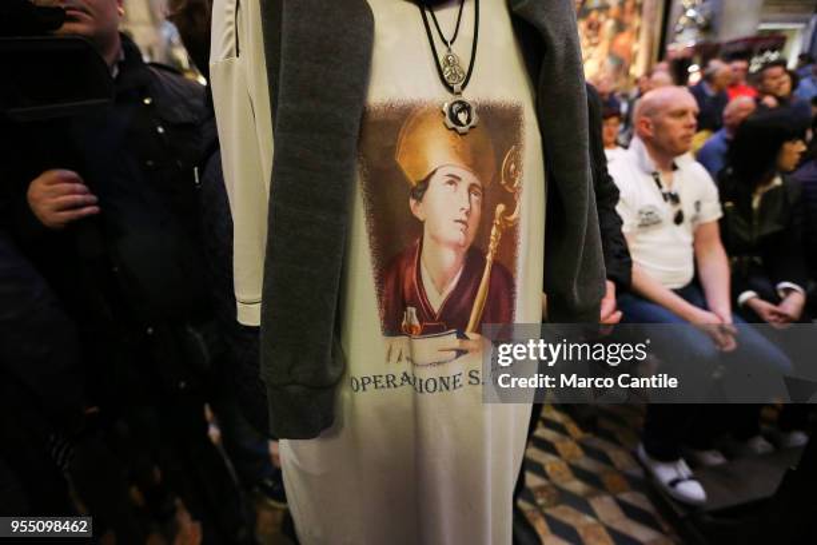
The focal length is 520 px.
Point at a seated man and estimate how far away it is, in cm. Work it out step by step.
Pixel: (666, 275)
Edges: (662, 91), (698, 500)
Size in the image = sqrt((698 - 662)^2 + (500 - 91)^2) = 411 px
True size ≈ 121.0 cm
Distance from the camera = focal length * true size / size in the image = 520 * 121.0 / 411 = 153.1 cm
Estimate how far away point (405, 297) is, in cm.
79.1
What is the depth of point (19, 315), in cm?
93.6
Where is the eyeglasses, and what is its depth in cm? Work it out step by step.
Pixel: (670, 199)
Edges: (654, 172), (682, 222)
Size in the image = sqrt((682 - 654)^2 + (222 - 172)^2) = 57 px
True size ≈ 16.8 cm
Distance from the camera = focal length * true size / size in the image = 520 * 16.8 / 57 = 153.3 cm
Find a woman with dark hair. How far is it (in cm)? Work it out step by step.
Pixel: (766, 239)
Edges: (764, 111), (769, 448)
Size in the image = sqrt((769 - 764)^2 + (448 - 111)^2) = 337 px
True size ≈ 107.0 cm
Distance from the camera = focal length * true size / size in the image = 520 * 107.0 / 337 = 165.1 cm
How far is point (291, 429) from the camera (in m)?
0.75
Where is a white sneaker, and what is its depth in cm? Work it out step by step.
Pixel: (674, 478)
Edges: (638, 450), (705, 502)
Size in the image = sqrt((705 - 638)^2 + (502 - 450)^2) = 85 px
True size ≈ 23.7 cm
Distance from the camera = focal length * true size / size in the image = 520 * 23.7 / 85 = 145.0 cm
